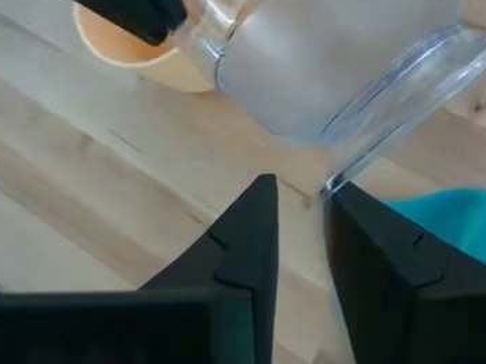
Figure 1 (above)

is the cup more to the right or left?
left
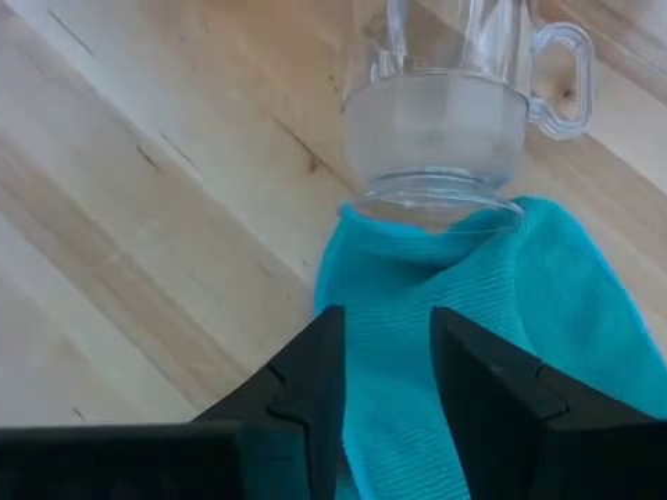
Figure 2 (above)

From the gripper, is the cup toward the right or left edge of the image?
right
